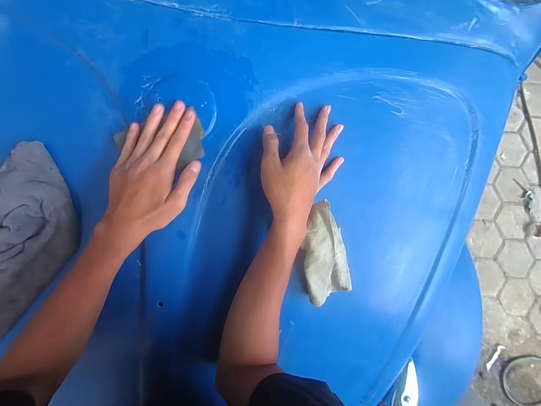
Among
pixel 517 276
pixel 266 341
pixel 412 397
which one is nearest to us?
pixel 266 341

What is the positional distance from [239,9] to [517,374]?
1.842 meters

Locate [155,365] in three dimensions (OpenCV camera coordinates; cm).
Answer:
(-18.5, 26.1, 38.8)

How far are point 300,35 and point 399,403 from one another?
730mm

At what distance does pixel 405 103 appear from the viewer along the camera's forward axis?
0.381 meters

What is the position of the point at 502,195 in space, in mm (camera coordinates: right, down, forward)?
(1215, -38, 1263)

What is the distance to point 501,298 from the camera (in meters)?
1.202

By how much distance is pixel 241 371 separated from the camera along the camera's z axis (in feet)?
1.046

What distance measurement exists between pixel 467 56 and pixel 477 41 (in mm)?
23

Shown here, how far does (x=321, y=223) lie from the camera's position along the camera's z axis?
32.4cm

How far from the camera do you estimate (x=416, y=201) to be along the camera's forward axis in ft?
1.306

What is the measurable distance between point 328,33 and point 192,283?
1.366 ft

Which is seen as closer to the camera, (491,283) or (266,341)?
(266,341)

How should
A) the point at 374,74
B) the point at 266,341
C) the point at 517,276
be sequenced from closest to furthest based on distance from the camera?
the point at 266,341 < the point at 374,74 < the point at 517,276

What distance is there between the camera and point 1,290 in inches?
13.97

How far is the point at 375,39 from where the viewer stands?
14.21 inches

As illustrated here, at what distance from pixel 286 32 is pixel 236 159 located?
192mm

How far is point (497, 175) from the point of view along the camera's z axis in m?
1.295

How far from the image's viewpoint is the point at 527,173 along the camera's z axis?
131.7 centimetres

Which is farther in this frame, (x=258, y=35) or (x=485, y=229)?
(x=485, y=229)

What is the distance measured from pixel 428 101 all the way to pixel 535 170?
151.0cm

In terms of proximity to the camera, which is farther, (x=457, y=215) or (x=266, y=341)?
(x=457, y=215)

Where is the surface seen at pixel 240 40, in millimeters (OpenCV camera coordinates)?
(-42, -223, 332)
